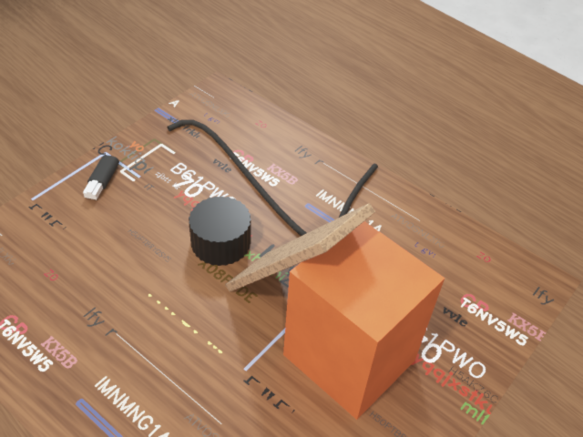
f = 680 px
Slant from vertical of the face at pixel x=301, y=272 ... 90 deg
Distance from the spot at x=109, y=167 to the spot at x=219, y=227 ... 5.5 inches
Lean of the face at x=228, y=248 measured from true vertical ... 0 deg
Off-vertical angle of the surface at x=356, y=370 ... 0 deg
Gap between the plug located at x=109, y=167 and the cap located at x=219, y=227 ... 3.8 inches
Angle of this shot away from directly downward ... 42 deg
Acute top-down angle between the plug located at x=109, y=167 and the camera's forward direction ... 9 deg
